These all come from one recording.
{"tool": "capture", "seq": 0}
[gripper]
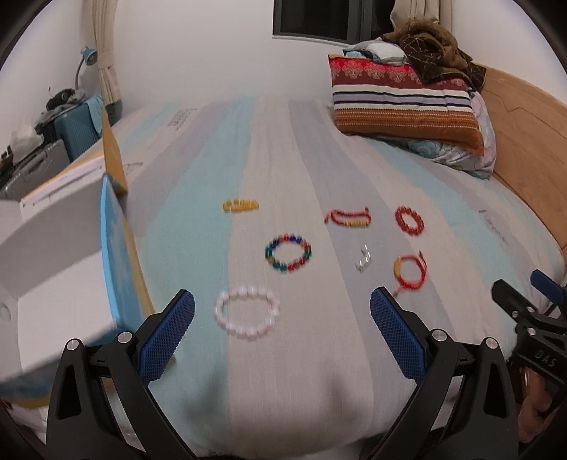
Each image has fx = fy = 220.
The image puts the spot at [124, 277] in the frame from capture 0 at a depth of 16.5cm.
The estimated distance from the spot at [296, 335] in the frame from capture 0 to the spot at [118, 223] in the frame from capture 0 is 26.0cm.
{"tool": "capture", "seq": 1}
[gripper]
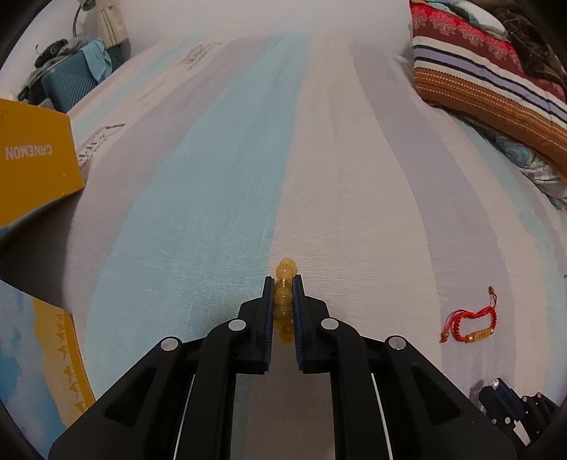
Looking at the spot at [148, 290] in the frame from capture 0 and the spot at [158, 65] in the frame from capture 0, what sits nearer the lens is the spot at [148, 290] in the frame from capture 0.
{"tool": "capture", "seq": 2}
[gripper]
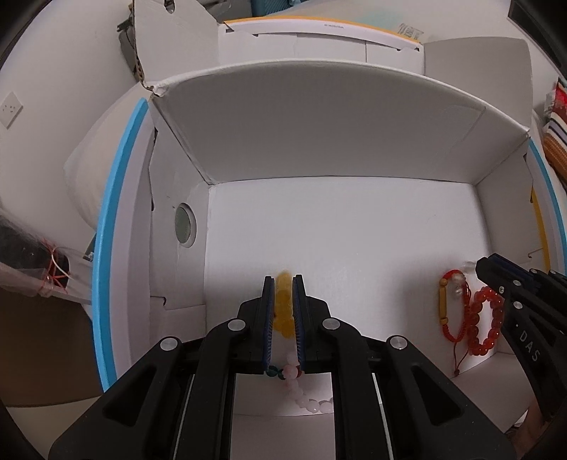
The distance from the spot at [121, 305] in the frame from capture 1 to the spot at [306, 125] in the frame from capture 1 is 31.1cm.
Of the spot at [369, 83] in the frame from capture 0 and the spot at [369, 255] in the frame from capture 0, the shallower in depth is the spot at [369, 255] in the frame from capture 0.
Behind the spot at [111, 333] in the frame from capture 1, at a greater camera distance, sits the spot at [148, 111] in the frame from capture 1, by 20.6cm.
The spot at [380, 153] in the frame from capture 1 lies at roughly 25.9cm from the camera.
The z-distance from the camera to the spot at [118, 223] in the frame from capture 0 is 22.5cm.
